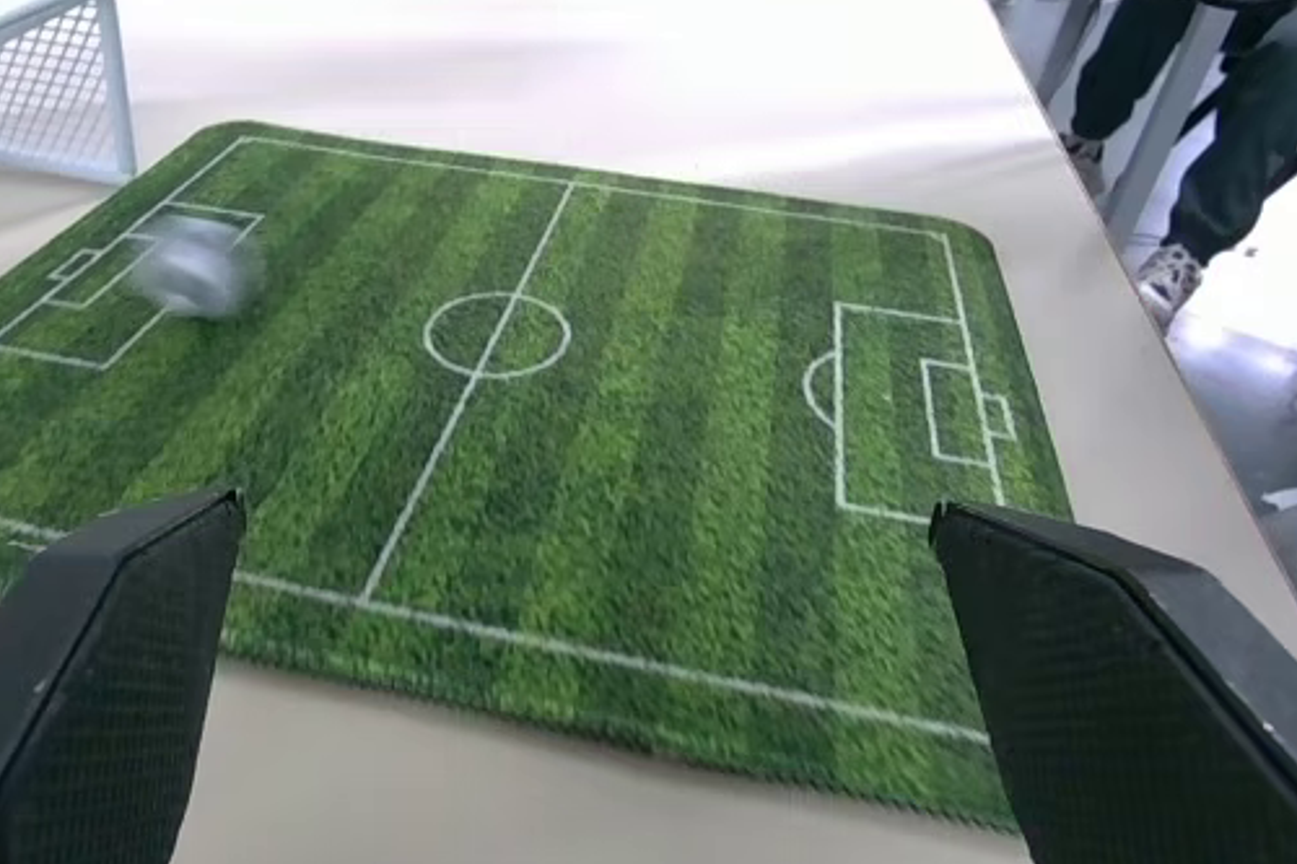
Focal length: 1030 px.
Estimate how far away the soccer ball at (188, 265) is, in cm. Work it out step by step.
True span ≈ 3.0 cm
Edge pixels: (133, 259), (262, 274)
Apparent span = √((262 - 133)² + (274 - 259)²) = 130 px
Depth = focal length × true span / apparent span = 1030 × 3.0 / 130 = 23.8 cm
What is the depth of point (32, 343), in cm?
22.1
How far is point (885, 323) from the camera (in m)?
0.240
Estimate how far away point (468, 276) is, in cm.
25.1
